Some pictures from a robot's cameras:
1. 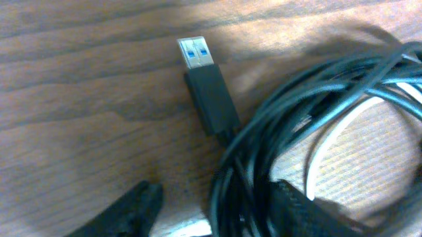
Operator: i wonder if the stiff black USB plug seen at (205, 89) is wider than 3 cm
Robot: No
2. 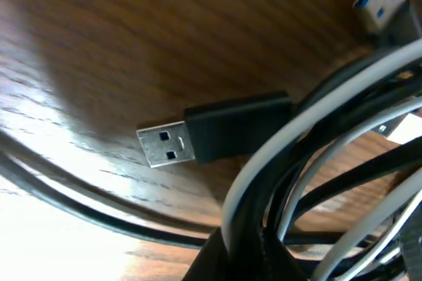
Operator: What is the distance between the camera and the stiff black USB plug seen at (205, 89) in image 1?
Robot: ~9 cm
